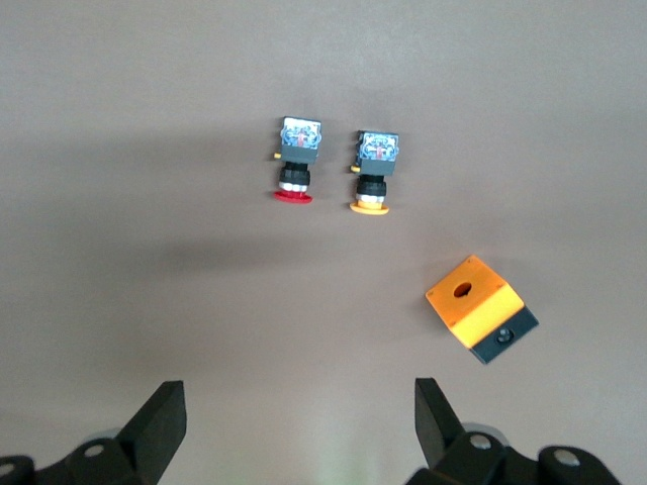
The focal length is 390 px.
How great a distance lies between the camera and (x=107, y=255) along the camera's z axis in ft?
1.30

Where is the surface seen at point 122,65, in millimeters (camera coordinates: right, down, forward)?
(-177, -156, 338)

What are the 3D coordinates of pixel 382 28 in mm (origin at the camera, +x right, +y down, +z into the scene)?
(51, -193, 348)

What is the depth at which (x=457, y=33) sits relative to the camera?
0.36m

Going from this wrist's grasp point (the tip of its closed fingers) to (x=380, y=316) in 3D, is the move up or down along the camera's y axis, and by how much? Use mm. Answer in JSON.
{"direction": "down", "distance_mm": 25}

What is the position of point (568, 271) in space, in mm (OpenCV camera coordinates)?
(287, 32, 459)

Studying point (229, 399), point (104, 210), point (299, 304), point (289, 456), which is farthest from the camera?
point (289, 456)

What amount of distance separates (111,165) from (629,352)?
0.66 m

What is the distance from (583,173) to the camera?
41.6 cm

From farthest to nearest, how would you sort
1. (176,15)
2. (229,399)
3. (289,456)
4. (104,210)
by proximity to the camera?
(289,456) > (229,399) > (104,210) > (176,15)

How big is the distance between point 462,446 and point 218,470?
1.681ft

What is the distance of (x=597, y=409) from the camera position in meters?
0.55

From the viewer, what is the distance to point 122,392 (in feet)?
1.50

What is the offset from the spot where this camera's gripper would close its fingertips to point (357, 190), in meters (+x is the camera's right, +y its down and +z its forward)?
(0.041, -0.112, 0.218)

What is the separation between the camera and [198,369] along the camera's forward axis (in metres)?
0.46

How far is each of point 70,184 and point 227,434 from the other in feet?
1.14

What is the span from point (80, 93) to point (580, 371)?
658mm

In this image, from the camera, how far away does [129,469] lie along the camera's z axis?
0.09 meters

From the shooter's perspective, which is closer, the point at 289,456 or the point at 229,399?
the point at 229,399

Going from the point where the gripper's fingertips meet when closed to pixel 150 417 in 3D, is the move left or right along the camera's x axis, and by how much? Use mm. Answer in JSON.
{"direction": "left", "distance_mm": 44}

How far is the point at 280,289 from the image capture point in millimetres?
430

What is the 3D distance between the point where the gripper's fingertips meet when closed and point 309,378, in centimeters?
33.0

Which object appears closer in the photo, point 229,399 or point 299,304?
point 299,304

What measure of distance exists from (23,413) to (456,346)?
1.703 ft

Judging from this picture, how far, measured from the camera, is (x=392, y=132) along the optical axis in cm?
38.3

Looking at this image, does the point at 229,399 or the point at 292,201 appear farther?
the point at 229,399

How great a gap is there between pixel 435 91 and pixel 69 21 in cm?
32.4
